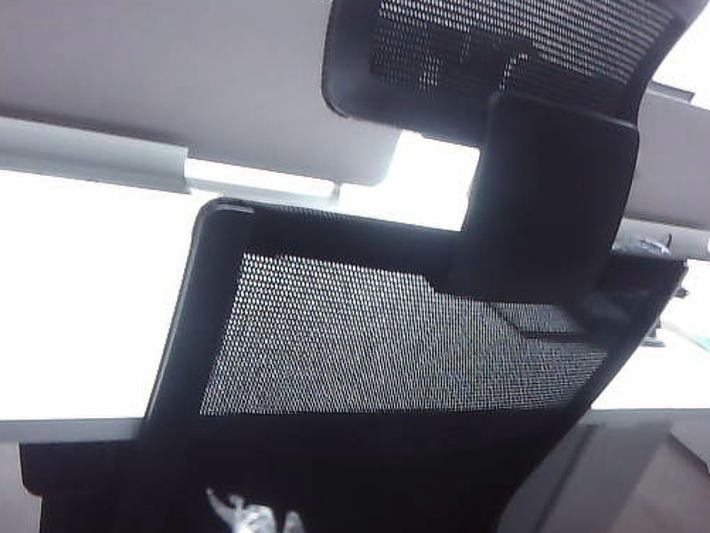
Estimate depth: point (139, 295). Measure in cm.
Point (139, 295) appears at a camera distance of 72.1 cm.

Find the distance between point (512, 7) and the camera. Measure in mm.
Point (512, 7) appears at a camera distance of 475 mm.

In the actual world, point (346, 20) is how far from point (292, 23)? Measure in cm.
The distance from point (346, 20) to point (292, 23) is 74.0 cm.

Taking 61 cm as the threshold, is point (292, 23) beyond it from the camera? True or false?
True.

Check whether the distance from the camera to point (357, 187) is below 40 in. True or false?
False.

